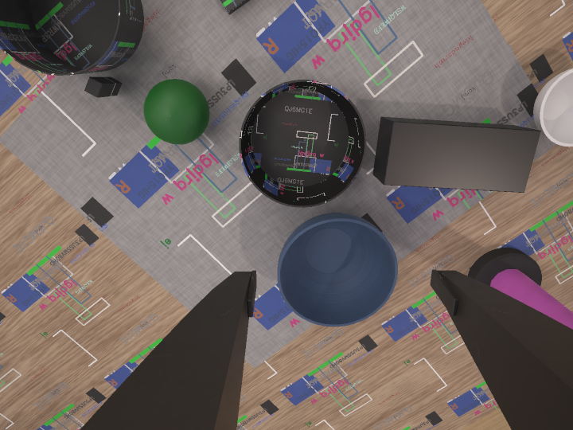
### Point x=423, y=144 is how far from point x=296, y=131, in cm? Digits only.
13.9

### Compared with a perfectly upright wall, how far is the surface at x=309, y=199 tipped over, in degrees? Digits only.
5

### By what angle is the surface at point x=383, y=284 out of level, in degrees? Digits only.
81

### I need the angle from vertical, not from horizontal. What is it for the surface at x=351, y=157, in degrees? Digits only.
14

